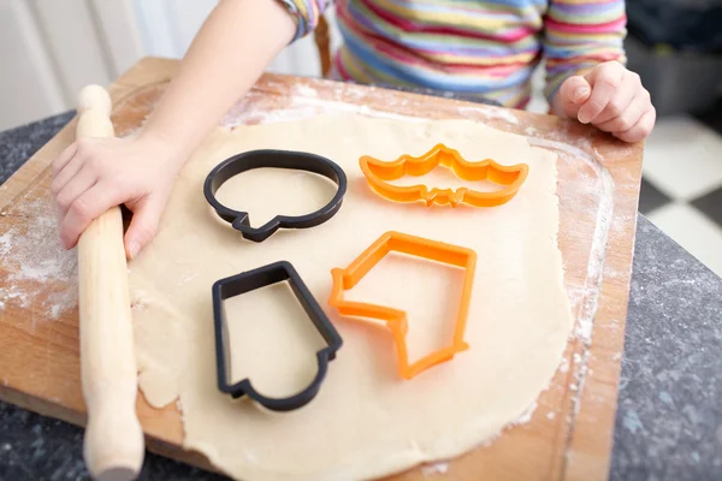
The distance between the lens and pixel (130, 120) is 0.672 m.
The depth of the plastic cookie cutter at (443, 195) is 0.579 m.
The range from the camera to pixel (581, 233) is 0.576 m.
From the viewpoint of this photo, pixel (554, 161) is 0.617 m away.
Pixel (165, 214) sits 0.589 m from the camera.
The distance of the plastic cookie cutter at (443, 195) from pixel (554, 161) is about 0.087 m.
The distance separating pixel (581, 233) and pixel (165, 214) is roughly 0.253 m.
